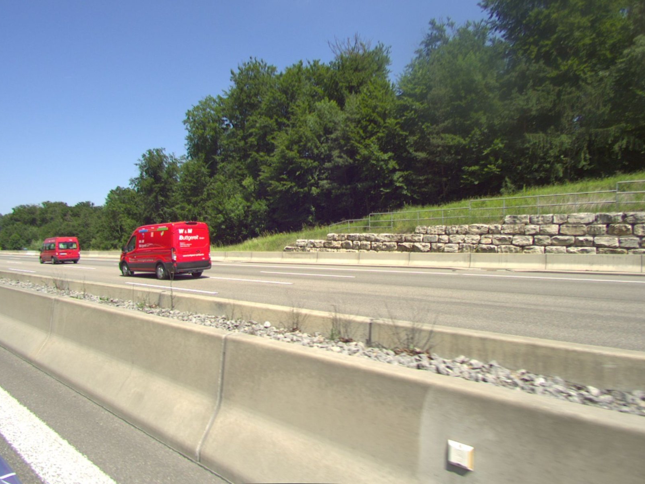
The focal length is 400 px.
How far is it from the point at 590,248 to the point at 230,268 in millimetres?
18883

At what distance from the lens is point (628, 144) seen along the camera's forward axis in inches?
1222

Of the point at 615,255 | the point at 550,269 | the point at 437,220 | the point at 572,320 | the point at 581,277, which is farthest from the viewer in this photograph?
the point at 437,220

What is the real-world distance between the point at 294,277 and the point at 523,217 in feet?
47.5

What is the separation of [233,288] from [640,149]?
112 ft

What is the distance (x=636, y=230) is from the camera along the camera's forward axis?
2135 cm

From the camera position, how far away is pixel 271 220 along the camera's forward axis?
4962cm

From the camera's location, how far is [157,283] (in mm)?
16197

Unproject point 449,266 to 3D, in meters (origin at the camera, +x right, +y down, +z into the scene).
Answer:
(6.96, 1.31, 22.80)

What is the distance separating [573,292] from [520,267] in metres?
8.93

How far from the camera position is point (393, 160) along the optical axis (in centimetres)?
3713

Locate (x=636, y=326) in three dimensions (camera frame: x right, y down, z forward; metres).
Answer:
(5.35, 1.41, 7.30)

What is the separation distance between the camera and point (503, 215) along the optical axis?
84.9 ft

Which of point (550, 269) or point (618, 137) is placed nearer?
point (550, 269)

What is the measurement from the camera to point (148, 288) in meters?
13.9

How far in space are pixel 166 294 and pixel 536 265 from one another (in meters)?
17.3

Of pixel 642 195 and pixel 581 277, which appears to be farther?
pixel 642 195

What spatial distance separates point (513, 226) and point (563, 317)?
17.6 m

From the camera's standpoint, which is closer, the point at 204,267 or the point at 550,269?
the point at 204,267

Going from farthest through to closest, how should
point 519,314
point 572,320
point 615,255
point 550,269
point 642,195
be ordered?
point 642,195, point 550,269, point 615,255, point 519,314, point 572,320

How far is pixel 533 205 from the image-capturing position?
27.1m

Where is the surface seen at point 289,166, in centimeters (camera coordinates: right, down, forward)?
(-356, -774, 4250)

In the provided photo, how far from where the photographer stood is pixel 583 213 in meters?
22.7
